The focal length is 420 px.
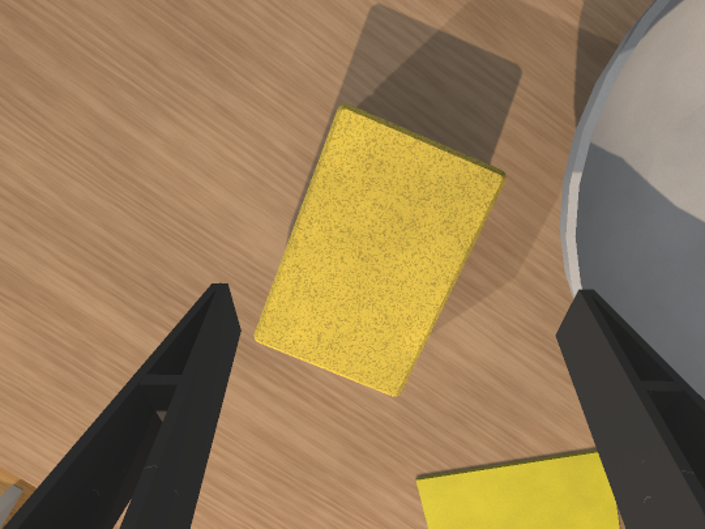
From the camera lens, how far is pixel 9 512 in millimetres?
1420

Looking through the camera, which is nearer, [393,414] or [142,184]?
[142,184]

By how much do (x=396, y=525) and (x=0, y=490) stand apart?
169.7 cm

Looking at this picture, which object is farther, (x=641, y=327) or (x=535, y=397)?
(x=535, y=397)

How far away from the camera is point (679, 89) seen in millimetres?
171

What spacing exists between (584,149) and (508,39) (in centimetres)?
8.0

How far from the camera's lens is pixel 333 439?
9.62 inches

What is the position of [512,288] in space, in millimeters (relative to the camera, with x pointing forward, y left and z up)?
(209, -80, -12)

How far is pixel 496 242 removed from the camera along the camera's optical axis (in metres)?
0.204

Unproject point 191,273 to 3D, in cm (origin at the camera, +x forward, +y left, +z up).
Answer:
(22.5, 8.3, -0.4)

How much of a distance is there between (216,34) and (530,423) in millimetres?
250

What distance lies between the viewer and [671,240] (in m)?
0.191

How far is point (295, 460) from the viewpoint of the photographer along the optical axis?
0.251 meters

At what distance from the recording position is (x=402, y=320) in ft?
0.588

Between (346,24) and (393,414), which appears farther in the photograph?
(393,414)

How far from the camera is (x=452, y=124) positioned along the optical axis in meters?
0.191

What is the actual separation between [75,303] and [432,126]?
20.9 cm
